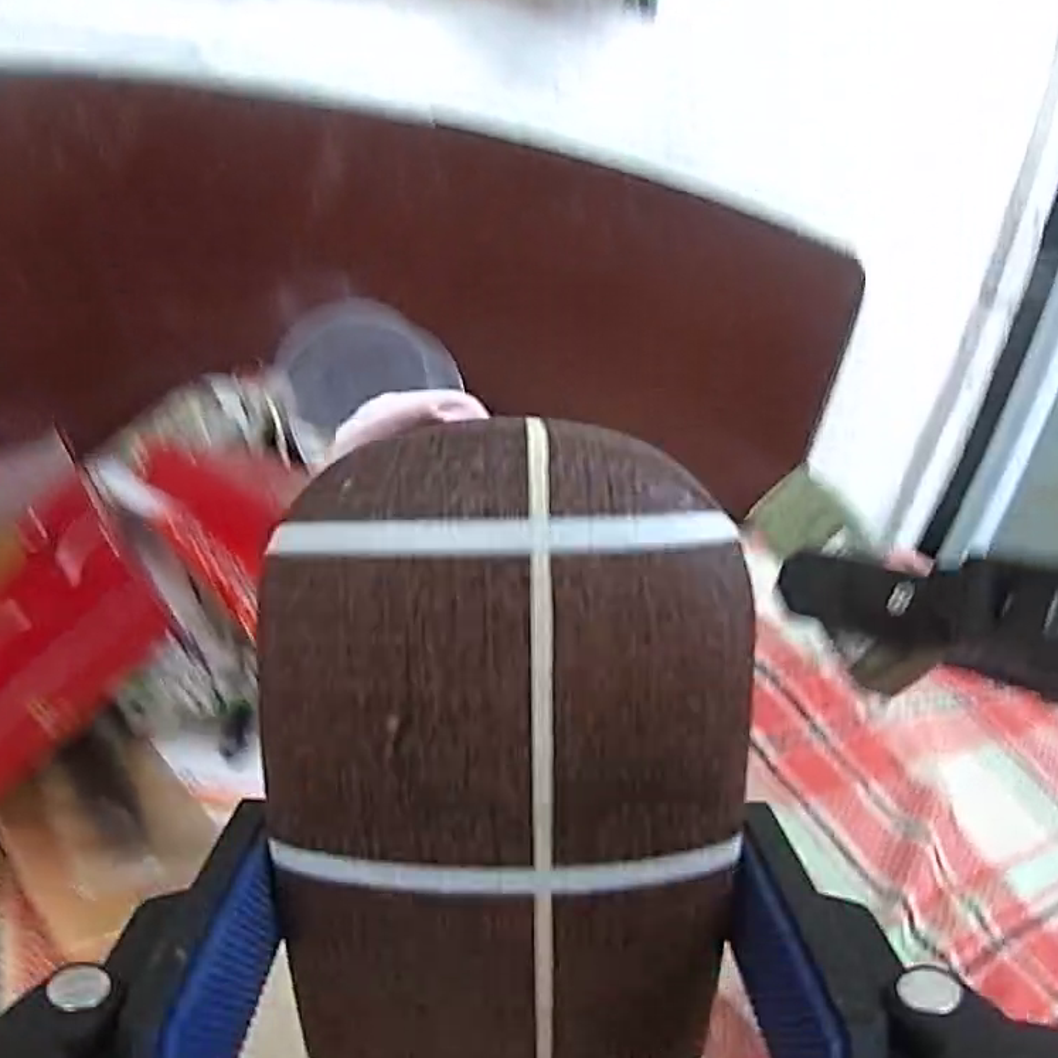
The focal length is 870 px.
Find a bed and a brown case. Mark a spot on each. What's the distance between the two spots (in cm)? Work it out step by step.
Bed: pixel (932, 805), depth ≈ 41.3 cm
Brown case: pixel (507, 833), depth ≈ 9.3 cm
Offset across the image ≈ 24.1 cm
Depth offset = 41.3 - 9.3 = 32.0 cm
Straight-line distance = √(offset across the image² + depth offset²) = √(24.1² + 32.0²) = 40.1 cm
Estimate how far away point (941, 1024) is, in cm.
6.7
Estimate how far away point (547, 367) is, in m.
0.528
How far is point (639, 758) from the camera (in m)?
0.094
